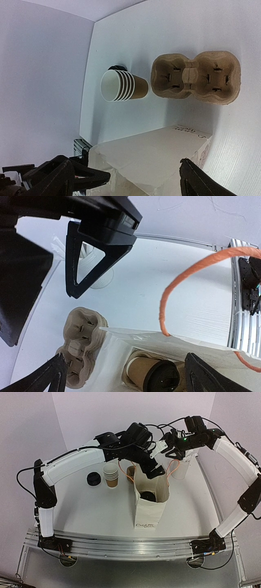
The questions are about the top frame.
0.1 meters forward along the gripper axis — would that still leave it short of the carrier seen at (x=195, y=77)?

yes

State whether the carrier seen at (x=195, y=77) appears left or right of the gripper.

right

